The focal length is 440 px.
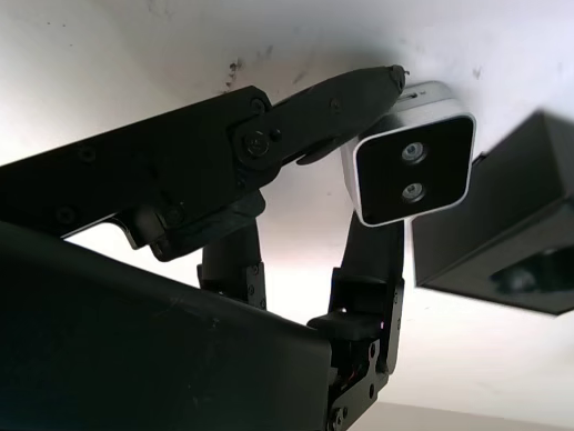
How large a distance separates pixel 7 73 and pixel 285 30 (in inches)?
4.33

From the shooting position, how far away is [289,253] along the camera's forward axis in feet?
0.918

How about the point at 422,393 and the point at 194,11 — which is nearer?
the point at 194,11

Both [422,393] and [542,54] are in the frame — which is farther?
[422,393]

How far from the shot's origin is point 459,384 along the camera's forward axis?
0.563m

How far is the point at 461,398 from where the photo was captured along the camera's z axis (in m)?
0.635

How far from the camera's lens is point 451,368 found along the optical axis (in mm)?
492

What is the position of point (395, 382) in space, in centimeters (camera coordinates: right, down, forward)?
(14.8, 22.7, 58.5)

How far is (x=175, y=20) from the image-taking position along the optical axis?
140mm

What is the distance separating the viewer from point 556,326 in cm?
34.5

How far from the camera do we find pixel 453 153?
0.428 feet

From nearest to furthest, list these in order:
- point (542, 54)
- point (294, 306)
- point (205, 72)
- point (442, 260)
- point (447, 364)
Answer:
1. point (542, 54)
2. point (205, 72)
3. point (442, 260)
4. point (294, 306)
5. point (447, 364)

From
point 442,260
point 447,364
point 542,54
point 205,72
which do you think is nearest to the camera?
point 542,54

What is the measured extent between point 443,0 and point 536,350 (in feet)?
1.287

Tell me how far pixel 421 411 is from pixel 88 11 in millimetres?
856

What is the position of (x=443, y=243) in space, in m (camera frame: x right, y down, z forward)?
(0.068, 0.012, 0.188)

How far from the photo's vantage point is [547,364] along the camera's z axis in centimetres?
44.4

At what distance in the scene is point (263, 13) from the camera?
0.442 ft

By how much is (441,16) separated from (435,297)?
23.2 cm

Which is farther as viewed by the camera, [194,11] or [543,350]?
[543,350]

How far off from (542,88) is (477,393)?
571 mm

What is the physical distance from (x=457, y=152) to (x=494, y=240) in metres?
0.048

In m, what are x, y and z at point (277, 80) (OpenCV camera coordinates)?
(-0.003, -0.048, 0.157)
